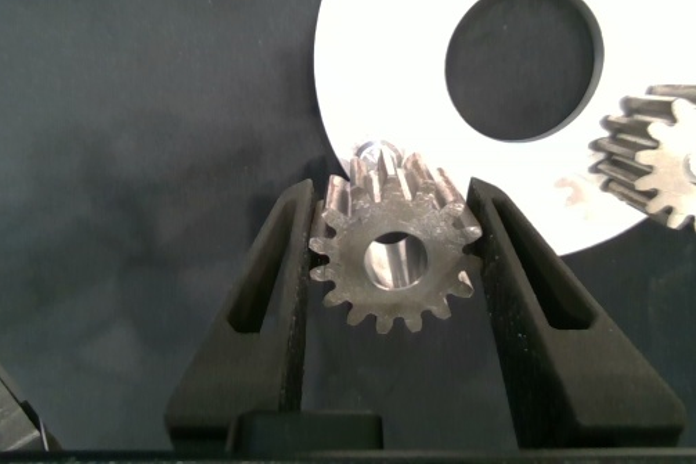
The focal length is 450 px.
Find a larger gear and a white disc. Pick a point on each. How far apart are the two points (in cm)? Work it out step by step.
Larger gear: at (693, 150), depth ≈ 11.8 cm
White disc: at (675, 13), depth ≈ 13.7 cm
Difference in the image plane ≈ 4.6 cm
Depth difference = 13.7 - 11.8 = 1.9 cm
Total distance = sqrt(difference in the image plane^2 + depth difference^2) = sqrt(4.6^2 + 1.9^2) = 5.0 cm
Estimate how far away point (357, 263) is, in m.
0.104
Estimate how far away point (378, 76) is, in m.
0.150
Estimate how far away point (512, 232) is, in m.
0.100
